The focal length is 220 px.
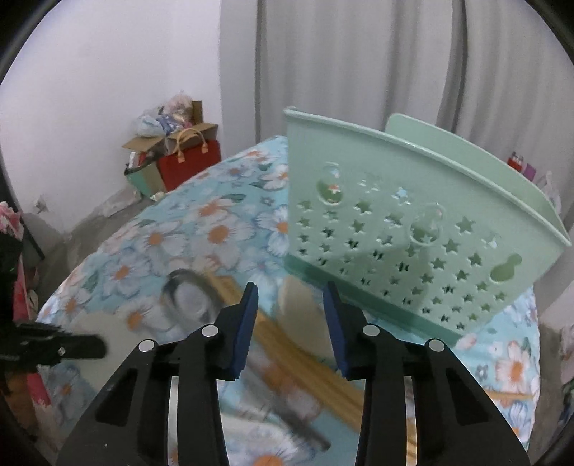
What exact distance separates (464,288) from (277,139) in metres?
0.467

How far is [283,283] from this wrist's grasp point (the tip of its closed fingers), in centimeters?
6.1

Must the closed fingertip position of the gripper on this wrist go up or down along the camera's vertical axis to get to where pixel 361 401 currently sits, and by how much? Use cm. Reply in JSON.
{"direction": "down", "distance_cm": 7.8}

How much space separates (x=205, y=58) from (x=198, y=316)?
4.437 ft

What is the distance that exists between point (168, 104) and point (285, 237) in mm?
1442

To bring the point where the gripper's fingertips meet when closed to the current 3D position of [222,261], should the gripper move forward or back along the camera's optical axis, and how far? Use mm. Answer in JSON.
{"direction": "forward", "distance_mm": 69}

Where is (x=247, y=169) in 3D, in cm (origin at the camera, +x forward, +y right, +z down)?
(33.2, -7.1, -10.7)

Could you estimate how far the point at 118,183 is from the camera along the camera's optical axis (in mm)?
1191

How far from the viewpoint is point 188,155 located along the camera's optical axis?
1.067m

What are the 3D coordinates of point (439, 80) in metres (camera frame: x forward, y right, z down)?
(0.599, 0.623, -0.662)

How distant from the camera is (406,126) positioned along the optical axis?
130 millimetres

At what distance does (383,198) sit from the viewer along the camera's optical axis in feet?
0.344

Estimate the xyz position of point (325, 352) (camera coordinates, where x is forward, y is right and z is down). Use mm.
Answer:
(144, 24, 85)

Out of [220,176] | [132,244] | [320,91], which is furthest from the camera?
[320,91]

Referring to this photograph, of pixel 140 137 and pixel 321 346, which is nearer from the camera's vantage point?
pixel 321 346

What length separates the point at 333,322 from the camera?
9.0 cm

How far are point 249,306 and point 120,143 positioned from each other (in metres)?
1.663

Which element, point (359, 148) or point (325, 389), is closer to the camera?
point (359, 148)

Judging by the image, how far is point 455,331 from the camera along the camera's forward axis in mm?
131

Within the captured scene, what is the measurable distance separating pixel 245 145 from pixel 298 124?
55.02 inches

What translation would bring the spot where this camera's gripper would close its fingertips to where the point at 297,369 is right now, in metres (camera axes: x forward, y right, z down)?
(0.006, 0.003, 0.057)

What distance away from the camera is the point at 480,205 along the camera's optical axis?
0.072 m

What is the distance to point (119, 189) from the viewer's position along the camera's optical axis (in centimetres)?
121.4

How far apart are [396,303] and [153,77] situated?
1790 mm

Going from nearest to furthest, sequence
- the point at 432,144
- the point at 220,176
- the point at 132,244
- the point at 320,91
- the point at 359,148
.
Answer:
the point at 359,148 < the point at 432,144 < the point at 132,244 < the point at 220,176 < the point at 320,91

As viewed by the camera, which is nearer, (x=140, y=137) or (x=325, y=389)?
(x=325, y=389)

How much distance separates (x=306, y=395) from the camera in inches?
4.84
